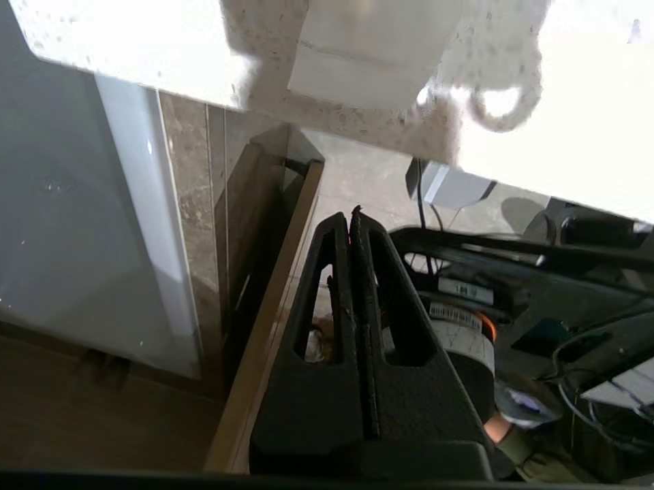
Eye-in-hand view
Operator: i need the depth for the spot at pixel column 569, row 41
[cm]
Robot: 16.1
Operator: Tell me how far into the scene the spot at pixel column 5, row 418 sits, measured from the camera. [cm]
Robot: 125.3
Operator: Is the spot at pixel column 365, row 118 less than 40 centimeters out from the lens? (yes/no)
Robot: yes
